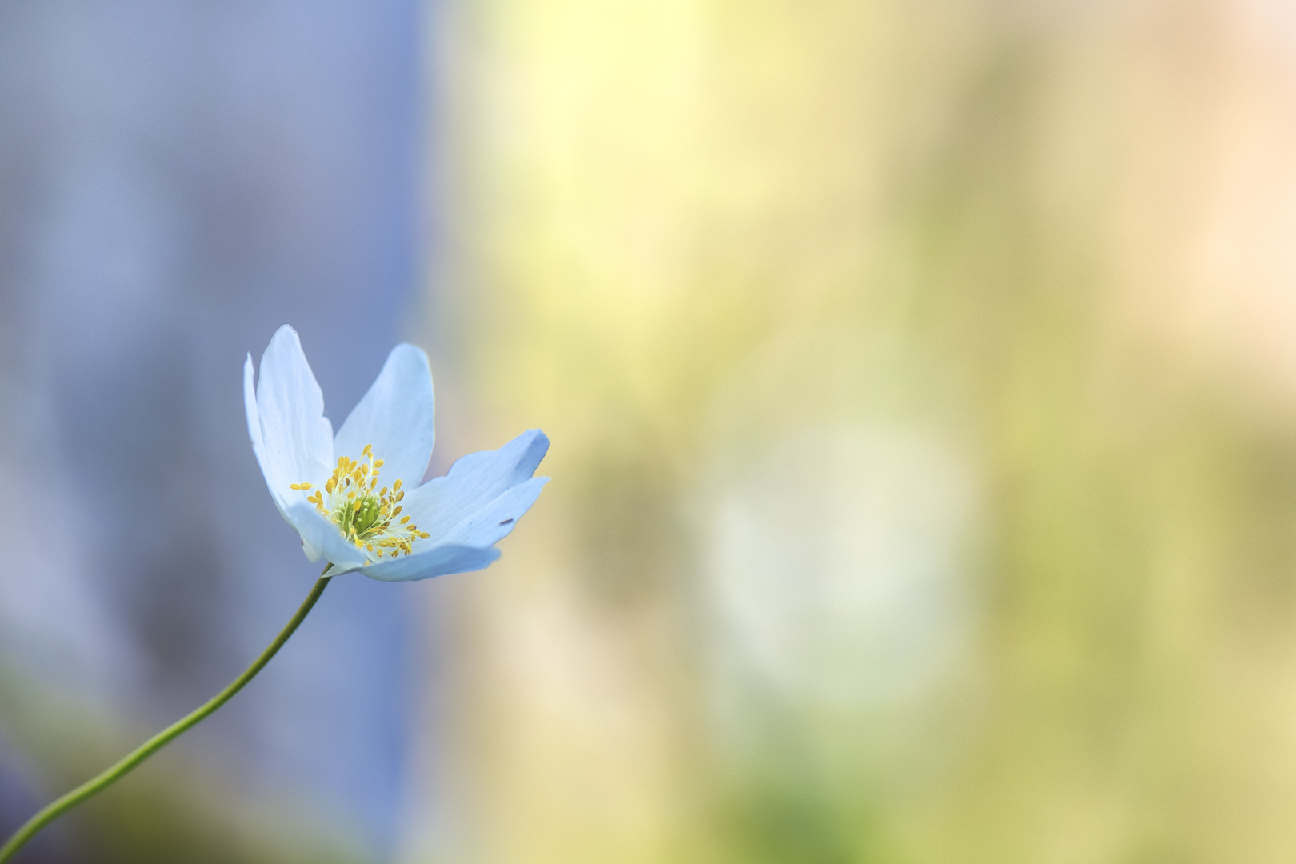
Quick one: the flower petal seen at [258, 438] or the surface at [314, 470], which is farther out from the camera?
the surface at [314, 470]
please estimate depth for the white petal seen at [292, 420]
about 10.4 centimeters
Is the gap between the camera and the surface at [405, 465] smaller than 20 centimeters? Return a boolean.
true
